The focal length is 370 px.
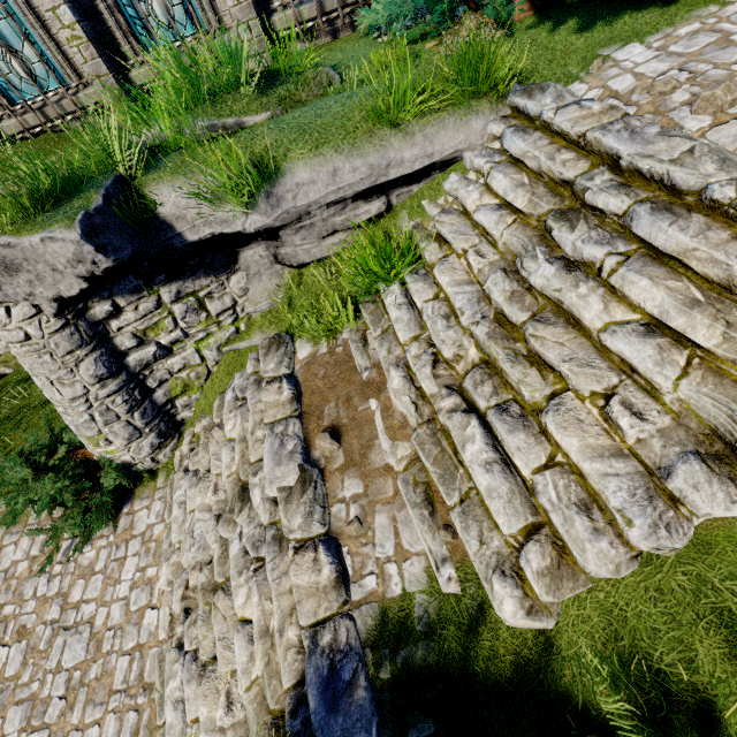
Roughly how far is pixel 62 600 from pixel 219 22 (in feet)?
34.8

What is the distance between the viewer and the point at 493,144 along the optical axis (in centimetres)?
454

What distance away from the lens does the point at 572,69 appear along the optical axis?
4324 mm

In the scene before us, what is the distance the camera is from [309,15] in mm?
6988

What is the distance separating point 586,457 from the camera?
260 cm

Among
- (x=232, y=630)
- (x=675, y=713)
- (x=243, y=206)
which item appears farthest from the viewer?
(x=243, y=206)

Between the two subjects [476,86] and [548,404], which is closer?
[548,404]

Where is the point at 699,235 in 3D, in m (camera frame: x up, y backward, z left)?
(0.92, -2.54, -2.28)

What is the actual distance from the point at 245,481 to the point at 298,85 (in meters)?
5.83

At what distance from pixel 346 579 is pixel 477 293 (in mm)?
3091

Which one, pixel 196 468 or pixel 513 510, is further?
pixel 196 468

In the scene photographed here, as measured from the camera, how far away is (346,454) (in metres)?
4.15

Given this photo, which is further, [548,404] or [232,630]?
[232,630]

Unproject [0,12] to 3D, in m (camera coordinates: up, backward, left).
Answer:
(6.37, -6.59, 6.58)

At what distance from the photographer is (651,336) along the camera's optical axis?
2617 millimetres

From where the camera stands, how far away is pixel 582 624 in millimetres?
2504

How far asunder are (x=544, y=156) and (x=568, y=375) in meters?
2.37

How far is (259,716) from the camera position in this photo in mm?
3371

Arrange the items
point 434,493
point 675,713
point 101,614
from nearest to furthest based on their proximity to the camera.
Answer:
point 675,713, point 434,493, point 101,614

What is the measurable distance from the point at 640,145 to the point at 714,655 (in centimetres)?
358

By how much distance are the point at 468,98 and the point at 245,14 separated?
5167mm

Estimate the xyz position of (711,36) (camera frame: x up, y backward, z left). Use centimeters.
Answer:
(323, -359, -333)

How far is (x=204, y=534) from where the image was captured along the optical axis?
4.85 meters
